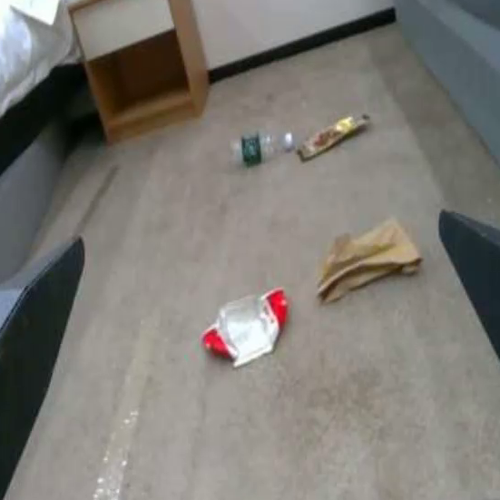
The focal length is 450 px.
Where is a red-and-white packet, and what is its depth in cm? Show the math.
Pixel: (245, 327)
Edge pixels: (202, 344), (286, 318)
Apparent size = √((286 - 202)² + (344 - 318)²) = 88 px
Real size ≈ 15.5 cm
Depth = focal length · real size / apparent size = 450 · 15.5 / 88 = 79.3 cm
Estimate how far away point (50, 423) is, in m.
0.797
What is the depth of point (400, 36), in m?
1.716
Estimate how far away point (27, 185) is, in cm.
140.9
